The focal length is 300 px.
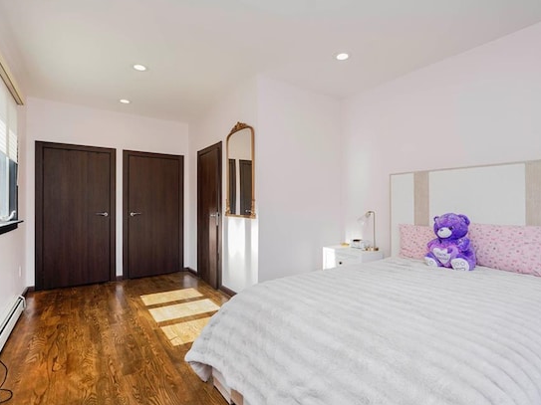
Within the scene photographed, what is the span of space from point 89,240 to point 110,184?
0.82 metres

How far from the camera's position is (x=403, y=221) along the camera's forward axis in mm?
2942

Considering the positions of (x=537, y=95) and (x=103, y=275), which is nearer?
(x=537, y=95)

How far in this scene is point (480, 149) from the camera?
2.46 meters

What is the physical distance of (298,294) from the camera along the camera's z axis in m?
1.57

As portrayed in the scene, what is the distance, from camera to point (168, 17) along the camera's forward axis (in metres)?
2.16

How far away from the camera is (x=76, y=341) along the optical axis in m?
2.43

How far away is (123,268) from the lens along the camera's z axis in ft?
14.5

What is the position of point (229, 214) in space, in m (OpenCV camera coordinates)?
(-0.48, 0.14, 3.61)

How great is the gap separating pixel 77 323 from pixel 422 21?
383cm

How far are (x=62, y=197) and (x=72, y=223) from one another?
0.36 meters

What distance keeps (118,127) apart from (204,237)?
2.01 meters

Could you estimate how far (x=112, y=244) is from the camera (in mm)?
4361

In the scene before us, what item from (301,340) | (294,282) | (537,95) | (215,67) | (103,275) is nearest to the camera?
(301,340)

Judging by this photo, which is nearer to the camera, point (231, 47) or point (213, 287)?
point (231, 47)

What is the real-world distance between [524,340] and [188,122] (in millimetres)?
4850

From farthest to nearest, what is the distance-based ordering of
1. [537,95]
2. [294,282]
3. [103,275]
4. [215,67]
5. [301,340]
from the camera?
[103,275], [215,67], [537,95], [294,282], [301,340]

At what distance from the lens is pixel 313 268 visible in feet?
11.5

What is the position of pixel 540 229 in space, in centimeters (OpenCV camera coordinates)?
(189, 19, 200)

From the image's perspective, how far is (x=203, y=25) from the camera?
225 cm

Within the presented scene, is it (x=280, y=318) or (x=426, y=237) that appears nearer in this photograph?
(x=280, y=318)

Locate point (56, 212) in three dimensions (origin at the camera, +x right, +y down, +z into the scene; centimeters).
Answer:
(-279, 13, 404)

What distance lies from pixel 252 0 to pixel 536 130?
7.40 ft
